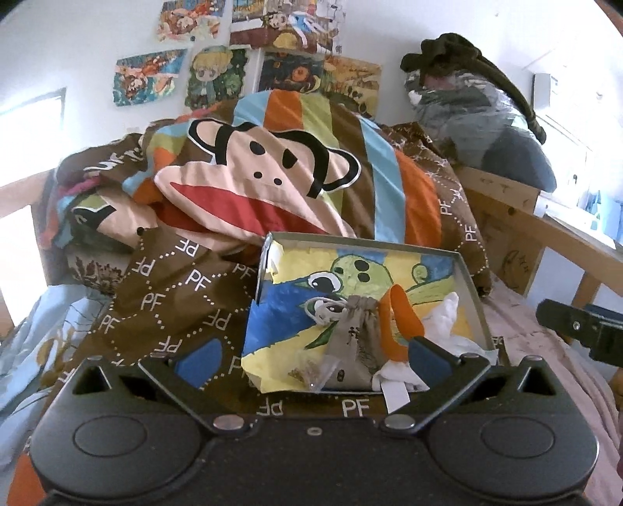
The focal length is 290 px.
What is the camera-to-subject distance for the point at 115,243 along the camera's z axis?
1.358ft

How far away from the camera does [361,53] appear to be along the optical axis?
1030 millimetres

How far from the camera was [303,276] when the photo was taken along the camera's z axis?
0.46 meters

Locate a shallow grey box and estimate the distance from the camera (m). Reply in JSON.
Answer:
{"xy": [469, 280], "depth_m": 0.470}

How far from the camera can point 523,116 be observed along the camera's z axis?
32.97 inches

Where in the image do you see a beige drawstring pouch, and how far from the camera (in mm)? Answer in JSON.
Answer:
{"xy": [356, 335], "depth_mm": 365}

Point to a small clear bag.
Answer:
[312, 372]

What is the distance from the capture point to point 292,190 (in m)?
0.48

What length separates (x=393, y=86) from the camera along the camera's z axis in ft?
3.63

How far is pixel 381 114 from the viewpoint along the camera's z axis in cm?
115.9

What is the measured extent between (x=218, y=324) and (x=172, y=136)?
374 mm

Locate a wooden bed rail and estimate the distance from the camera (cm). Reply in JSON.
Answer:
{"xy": [526, 218], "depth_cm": 60.6}

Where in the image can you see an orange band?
(401,323)

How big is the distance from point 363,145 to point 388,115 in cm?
74.8

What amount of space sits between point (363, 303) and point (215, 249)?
0.25 m

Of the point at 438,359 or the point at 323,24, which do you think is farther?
the point at 323,24

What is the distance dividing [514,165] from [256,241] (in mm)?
890

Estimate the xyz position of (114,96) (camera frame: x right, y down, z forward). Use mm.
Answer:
(-967, -826, 967)

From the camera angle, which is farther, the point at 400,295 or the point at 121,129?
the point at 121,129

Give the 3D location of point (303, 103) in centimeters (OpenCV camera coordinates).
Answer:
(-3.0, -42.1, 66.2)

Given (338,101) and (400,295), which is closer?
(400,295)

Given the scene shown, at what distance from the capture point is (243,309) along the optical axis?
1.309ft
